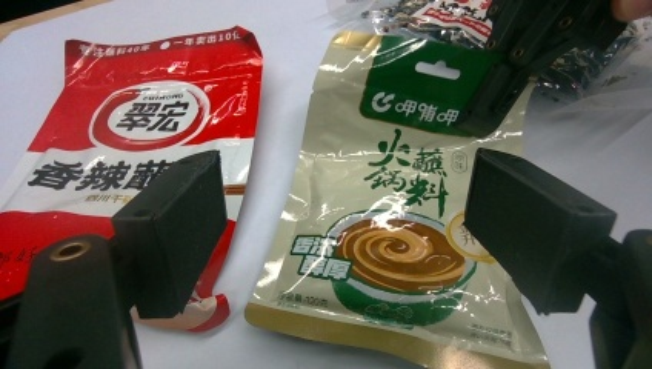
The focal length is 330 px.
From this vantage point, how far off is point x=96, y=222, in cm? Approx. 17.4 cm
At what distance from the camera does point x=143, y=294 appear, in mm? Approx. 76 mm
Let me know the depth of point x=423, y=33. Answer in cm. Approx. 27.3 cm
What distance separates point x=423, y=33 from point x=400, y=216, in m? Approx. 0.178 m
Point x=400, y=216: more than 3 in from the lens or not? Yes
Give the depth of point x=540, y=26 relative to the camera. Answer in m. Approx. 0.159 m
